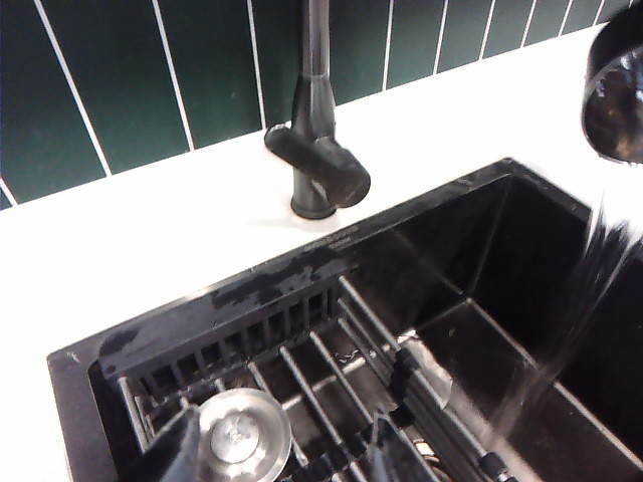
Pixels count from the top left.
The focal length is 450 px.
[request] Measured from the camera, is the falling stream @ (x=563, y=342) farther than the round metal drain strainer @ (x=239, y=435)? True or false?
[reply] True
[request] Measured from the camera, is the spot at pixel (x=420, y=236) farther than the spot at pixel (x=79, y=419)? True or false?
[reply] True
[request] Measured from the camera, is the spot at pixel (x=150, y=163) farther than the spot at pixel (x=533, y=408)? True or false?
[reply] False
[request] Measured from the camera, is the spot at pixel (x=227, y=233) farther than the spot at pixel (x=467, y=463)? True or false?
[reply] True
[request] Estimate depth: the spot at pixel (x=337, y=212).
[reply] 0.465 meters
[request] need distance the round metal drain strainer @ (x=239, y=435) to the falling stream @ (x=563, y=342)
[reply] 0.379 meters
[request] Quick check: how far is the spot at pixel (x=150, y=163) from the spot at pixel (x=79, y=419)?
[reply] 0.225 meters
